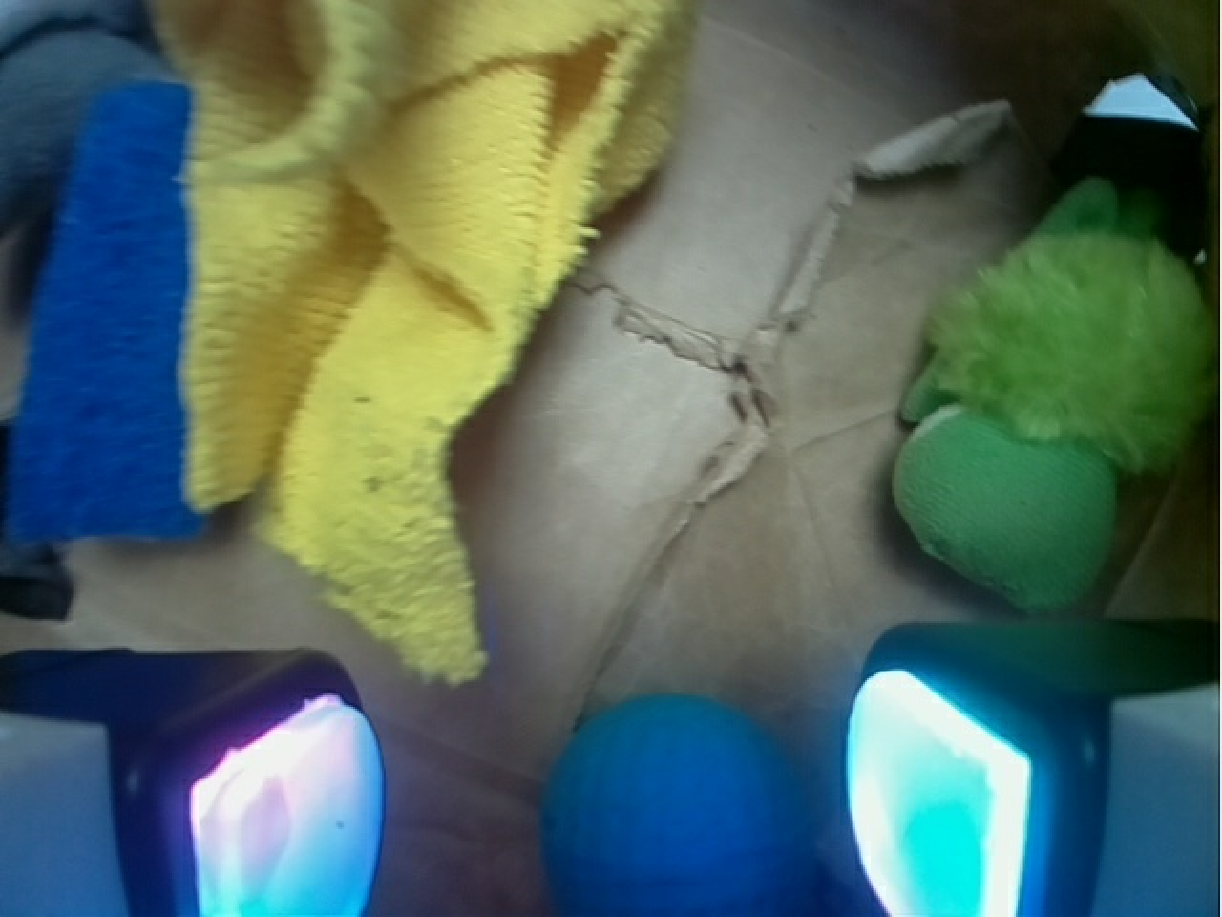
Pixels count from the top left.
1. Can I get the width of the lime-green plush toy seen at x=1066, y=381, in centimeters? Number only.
4.5
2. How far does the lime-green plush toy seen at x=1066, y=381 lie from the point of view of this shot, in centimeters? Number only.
9.2
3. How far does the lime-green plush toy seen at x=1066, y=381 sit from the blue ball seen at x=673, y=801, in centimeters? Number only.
8.5
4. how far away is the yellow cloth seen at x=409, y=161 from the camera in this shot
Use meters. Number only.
0.083
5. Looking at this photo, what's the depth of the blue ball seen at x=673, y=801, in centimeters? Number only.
7.8
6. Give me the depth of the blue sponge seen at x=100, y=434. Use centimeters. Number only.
8.8
